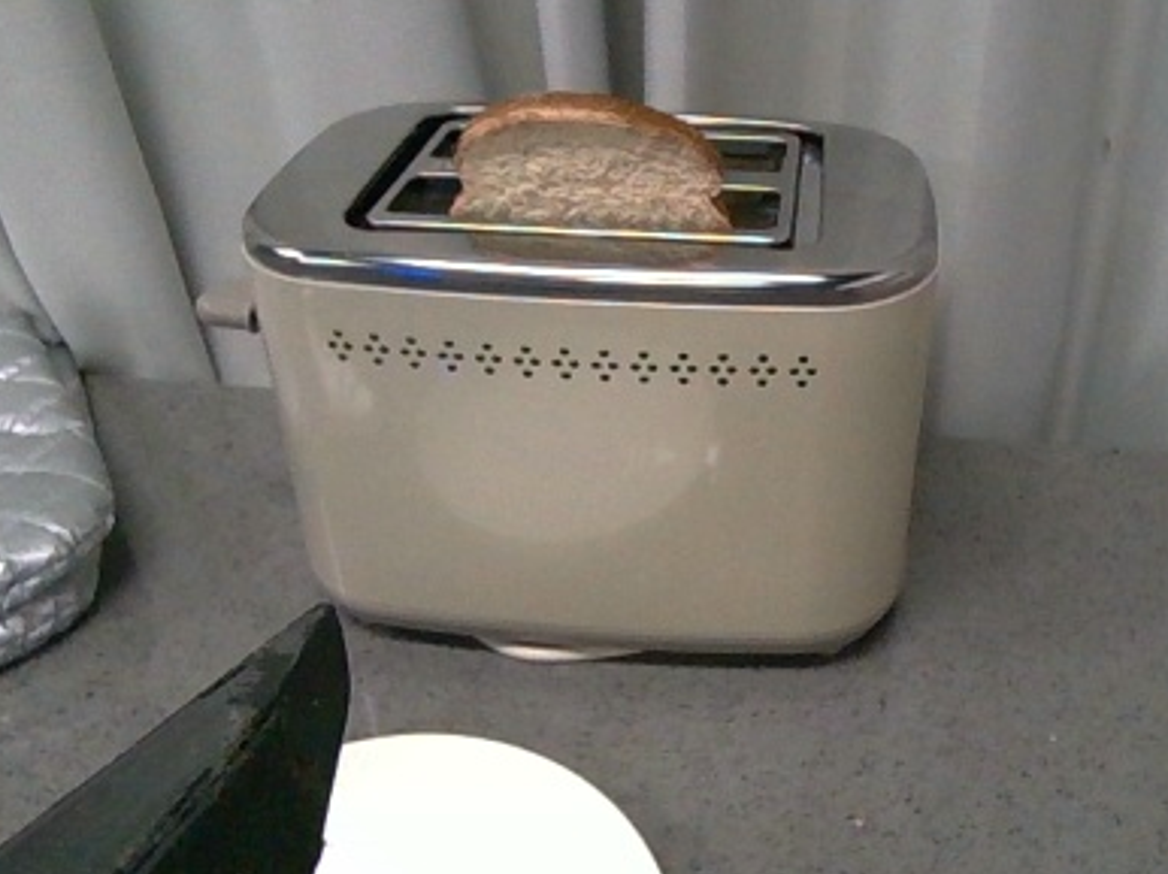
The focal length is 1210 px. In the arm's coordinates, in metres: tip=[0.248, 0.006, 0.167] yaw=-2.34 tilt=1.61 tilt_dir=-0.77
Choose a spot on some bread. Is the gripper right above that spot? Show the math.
Bread: at (552, 158)
Where the gripper would land: below the picture
Gap right in the picture ~ -0.067 m
Gap up in the picture ~ 0.315 m
Picture right, in the arm's axes = (cos(yaw), sin(yaw)) = (cos(-2.34), sin(-2.34)) = (-0.696, -0.718)
Picture up, in the arm's axes = (-sin(yaw), cos(yaw)) = (0.718, -0.696)
Move = gap right * picture right + gap up * picture up = -0.067 * (-0.696, -0.718) + 0.315 * (0.718, -0.696) = (0.273, -0.171) m
New position = tip + move = (0.248, 0.006) + (0.273, -0.171) = (0.521, -0.165) m
Length of the move = sqrt(0.273**2 + (-0.171)**2) = 0.322 m
Lined up (within 0.02 m)? 0.322 >= 0.02, so no
